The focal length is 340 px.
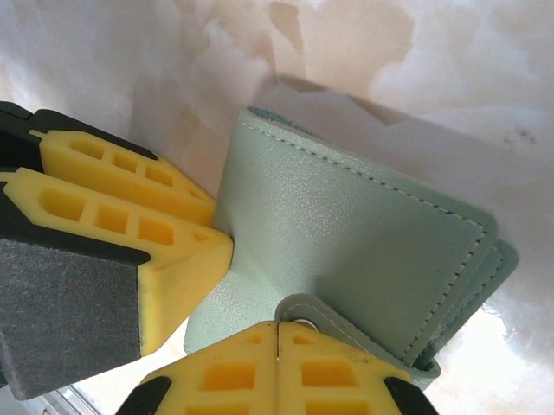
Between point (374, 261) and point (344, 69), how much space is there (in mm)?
51

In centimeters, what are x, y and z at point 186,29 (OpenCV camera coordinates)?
(-2.9, -5.9, 10.9)

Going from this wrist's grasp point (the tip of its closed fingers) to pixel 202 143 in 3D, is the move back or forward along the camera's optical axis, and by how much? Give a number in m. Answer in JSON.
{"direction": "forward", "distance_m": 0.027}

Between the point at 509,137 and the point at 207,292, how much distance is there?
92 millimetres

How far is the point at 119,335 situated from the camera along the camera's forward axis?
8.9 cm

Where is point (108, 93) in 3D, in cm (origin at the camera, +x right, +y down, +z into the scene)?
(-6.8, -4.8, 13.6)

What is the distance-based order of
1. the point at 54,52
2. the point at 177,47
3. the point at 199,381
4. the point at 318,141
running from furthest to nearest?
1. the point at 54,52
2. the point at 177,47
3. the point at 318,141
4. the point at 199,381

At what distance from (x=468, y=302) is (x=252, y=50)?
3.58 inches

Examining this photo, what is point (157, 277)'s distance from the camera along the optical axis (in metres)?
0.08

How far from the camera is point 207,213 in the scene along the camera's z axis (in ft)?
0.39

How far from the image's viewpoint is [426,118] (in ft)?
0.28

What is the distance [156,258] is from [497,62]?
0.09 m

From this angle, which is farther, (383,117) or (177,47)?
(177,47)

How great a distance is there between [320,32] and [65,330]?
0.326ft

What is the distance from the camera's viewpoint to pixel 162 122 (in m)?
0.13

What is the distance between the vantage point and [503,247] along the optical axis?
0.260ft

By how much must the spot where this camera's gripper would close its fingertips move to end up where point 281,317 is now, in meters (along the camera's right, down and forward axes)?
(0.001, -0.006, 0.000)

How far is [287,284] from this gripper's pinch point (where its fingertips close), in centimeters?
1.6

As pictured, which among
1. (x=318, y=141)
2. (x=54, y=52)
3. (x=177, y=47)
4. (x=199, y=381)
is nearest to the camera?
(x=199, y=381)

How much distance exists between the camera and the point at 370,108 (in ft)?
0.29

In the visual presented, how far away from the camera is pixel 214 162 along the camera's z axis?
0.397 ft

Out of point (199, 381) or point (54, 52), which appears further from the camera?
point (54, 52)

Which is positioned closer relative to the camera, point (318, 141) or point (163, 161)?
point (318, 141)

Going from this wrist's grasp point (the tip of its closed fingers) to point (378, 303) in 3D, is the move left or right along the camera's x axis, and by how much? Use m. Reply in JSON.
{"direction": "right", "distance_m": 0.026}

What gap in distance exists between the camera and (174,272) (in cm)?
8.8

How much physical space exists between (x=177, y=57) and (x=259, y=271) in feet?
0.25

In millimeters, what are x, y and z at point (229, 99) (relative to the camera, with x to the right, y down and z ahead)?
(-15, -36, 110)
